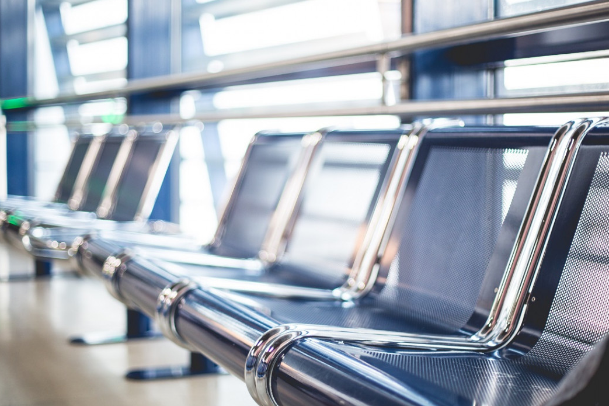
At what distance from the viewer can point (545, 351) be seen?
1.26 meters

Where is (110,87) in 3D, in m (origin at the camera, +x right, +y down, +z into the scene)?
(-1.27, -0.75, 4.67)

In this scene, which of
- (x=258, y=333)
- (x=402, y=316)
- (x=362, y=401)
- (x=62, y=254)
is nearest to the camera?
(x=362, y=401)

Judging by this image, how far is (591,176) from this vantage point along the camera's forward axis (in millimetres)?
1308

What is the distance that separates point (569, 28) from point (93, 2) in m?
6.36

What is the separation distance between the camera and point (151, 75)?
4.73 meters

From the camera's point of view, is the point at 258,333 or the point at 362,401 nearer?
the point at 362,401

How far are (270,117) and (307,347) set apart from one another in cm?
190

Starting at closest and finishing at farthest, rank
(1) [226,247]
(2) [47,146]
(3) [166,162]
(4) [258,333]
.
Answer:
(4) [258,333] → (1) [226,247] → (3) [166,162] → (2) [47,146]

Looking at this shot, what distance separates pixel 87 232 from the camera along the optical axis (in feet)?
8.99

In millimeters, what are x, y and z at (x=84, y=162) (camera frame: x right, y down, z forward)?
(-1460, -267, 4734)

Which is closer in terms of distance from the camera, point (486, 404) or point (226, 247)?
point (486, 404)

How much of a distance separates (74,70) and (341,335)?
736 cm

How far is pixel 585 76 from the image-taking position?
1.99 metres

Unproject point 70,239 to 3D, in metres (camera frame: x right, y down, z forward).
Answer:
(-0.94, 0.15, 2.88)

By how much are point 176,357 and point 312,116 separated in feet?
3.32

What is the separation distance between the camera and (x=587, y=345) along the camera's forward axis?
1202mm

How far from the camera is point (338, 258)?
2.01 meters

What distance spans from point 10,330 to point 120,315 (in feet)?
1.67

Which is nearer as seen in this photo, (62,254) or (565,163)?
(565,163)

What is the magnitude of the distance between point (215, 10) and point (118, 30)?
194 cm

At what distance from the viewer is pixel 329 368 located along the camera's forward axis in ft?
3.36

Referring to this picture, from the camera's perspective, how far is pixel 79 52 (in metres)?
7.73
